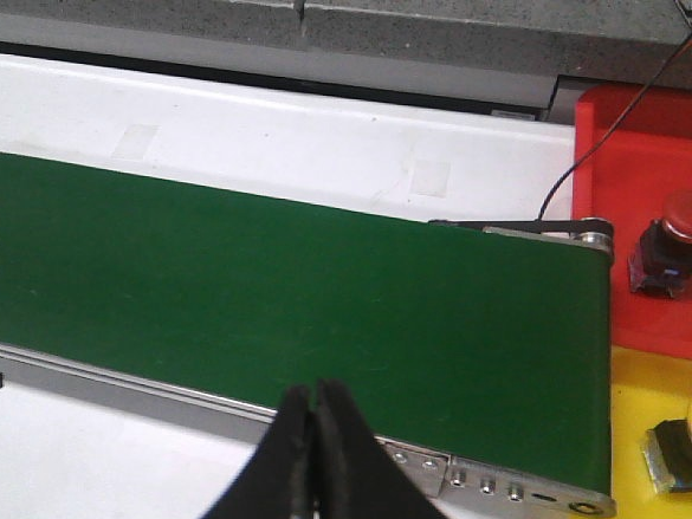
### Which way is the red button from the gripper, left or right?
right

### Quick check: fingertips to the red button, along the approach axis, how far (inches)?
10.1 in

